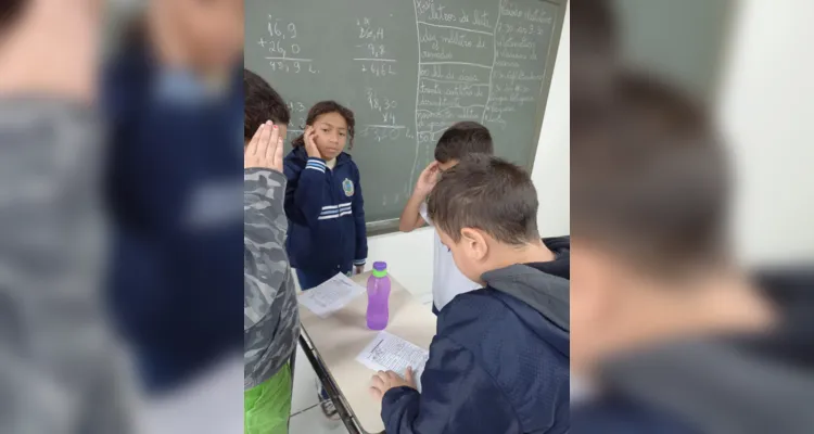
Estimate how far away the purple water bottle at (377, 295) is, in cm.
145.4
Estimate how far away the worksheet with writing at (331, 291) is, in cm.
158.8
